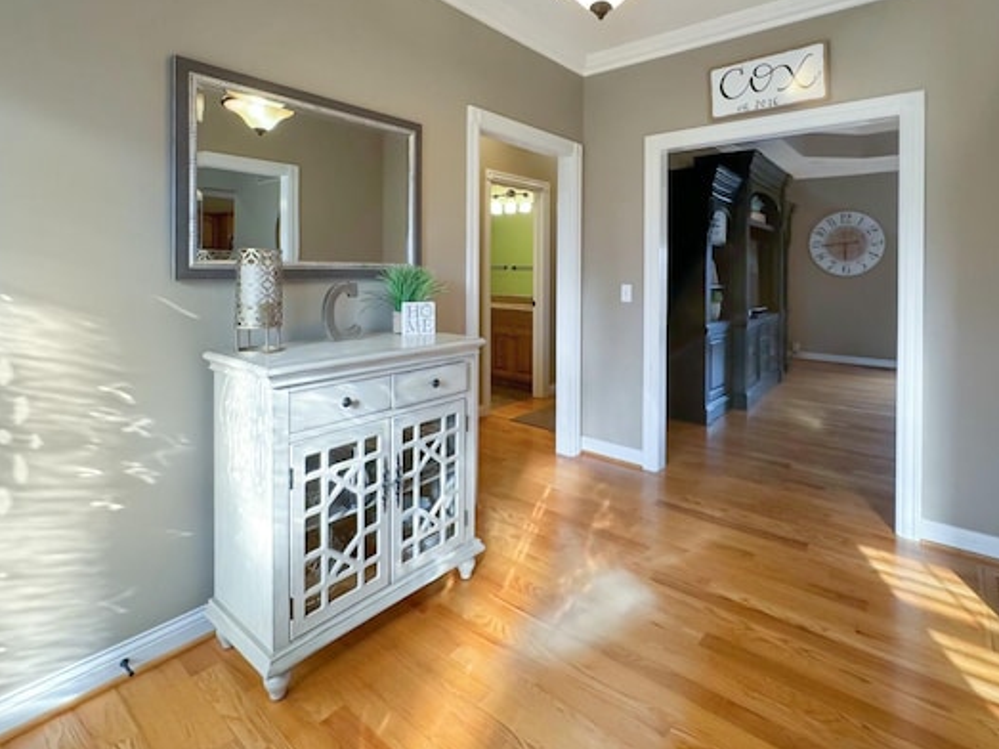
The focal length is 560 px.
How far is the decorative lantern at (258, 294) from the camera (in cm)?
177.6
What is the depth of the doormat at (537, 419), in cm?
489.8
